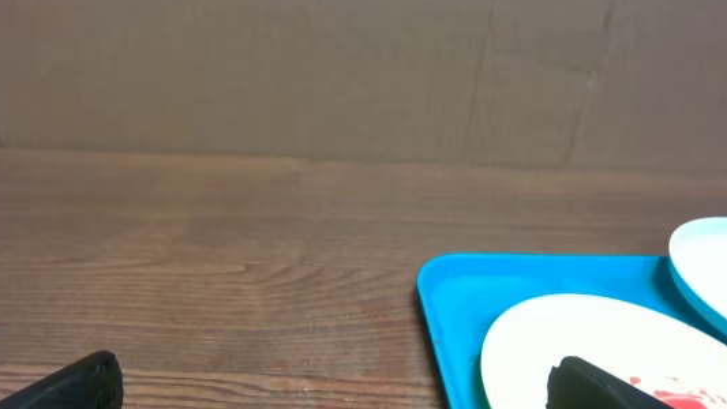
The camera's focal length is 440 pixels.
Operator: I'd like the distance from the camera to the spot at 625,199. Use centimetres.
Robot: 55.5 cm
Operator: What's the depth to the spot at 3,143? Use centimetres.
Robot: 60.4 cm
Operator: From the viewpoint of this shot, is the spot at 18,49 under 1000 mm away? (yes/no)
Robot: yes
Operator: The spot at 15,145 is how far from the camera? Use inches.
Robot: 23.7 in
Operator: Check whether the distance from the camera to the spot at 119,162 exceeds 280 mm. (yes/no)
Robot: yes
